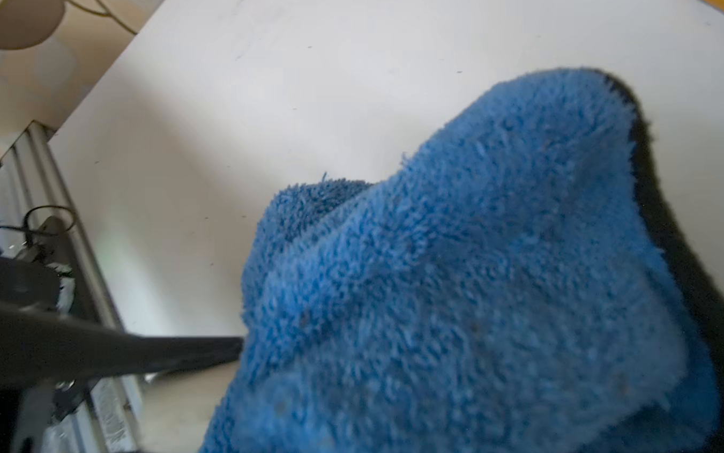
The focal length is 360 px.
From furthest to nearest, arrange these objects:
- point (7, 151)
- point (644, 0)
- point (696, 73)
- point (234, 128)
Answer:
1. point (7, 151)
2. point (234, 128)
3. point (644, 0)
4. point (696, 73)

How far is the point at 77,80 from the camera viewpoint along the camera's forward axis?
489 mm

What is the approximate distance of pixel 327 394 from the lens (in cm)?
6.7

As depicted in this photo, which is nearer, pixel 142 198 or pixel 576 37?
pixel 576 37

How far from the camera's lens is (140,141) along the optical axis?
0.37m

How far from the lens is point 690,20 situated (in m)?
0.22

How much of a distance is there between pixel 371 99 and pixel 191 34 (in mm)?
269

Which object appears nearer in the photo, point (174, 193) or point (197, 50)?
point (174, 193)

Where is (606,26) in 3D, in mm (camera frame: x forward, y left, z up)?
(233, -151, 117)

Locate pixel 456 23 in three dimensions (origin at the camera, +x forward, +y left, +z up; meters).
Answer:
(0.270, -0.070, 0.144)

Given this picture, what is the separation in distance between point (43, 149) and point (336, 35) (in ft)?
1.41

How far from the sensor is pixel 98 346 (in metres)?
0.10

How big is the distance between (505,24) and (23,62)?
602 mm

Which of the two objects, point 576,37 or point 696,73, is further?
point 576,37

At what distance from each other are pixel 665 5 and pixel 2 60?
698 millimetres

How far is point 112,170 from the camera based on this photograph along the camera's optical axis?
1.203 feet

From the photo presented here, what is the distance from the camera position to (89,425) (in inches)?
10.73

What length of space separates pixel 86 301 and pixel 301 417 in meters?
0.34

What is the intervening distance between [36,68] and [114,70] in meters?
0.13

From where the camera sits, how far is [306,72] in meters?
0.31

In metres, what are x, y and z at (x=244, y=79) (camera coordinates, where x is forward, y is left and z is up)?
(0.334, 0.116, 0.135)

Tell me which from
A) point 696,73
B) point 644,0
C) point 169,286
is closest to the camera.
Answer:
point 696,73

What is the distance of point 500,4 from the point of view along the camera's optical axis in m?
0.26
